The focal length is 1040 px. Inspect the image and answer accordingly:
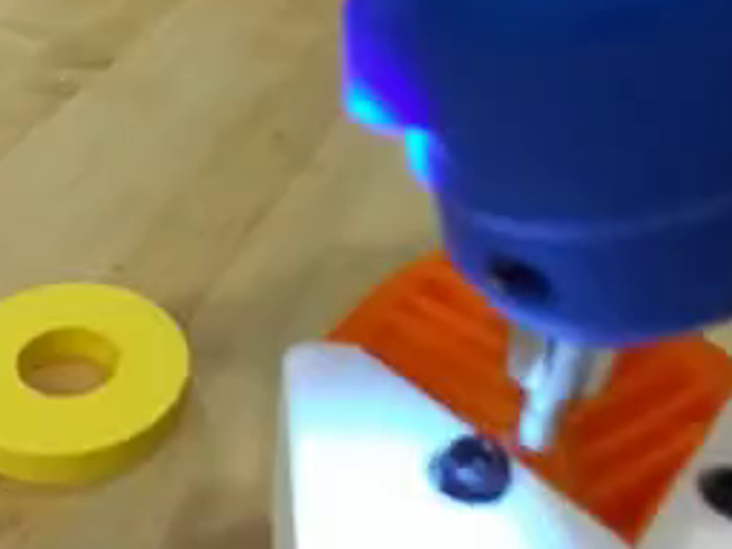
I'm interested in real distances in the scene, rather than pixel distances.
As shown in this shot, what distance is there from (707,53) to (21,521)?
29.6cm

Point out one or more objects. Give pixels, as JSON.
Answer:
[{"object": "holder", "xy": [587, 547]}]

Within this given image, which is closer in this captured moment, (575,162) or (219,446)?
(575,162)

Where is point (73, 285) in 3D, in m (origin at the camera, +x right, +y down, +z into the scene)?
(-0.116, 0.005, 0.403)

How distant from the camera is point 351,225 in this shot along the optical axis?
480 millimetres

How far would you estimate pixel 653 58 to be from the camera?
97 millimetres

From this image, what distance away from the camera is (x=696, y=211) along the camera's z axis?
0.11 meters

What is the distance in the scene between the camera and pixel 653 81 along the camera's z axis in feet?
0.32

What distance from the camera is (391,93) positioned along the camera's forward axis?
0.379ft

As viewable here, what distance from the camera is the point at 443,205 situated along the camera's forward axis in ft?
0.42

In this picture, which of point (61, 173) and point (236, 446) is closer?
point (236, 446)

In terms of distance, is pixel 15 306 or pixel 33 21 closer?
pixel 15 306

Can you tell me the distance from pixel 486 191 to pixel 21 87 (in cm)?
48.6

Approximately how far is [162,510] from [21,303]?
0.10 m

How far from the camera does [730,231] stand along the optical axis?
0.374 ft

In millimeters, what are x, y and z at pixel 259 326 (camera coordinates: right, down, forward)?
(-43, 21, 422)

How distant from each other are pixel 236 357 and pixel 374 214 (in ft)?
0.38

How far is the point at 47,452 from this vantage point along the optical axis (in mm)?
340
